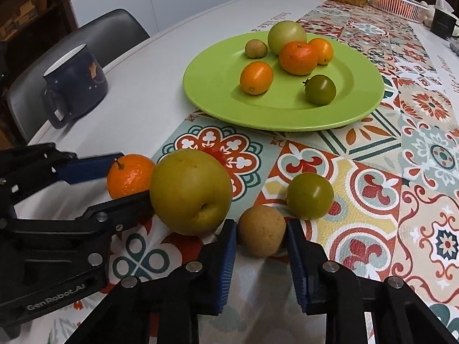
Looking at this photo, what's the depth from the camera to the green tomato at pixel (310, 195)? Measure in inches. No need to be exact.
5 inches
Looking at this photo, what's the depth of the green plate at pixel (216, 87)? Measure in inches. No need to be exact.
8 inches
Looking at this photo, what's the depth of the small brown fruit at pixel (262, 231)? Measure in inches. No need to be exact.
4 inches
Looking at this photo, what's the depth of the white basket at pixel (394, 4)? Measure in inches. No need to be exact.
20 inches
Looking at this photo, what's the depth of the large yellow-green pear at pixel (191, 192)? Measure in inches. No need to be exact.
4 inches
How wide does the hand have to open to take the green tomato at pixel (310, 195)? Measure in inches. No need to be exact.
1 inch
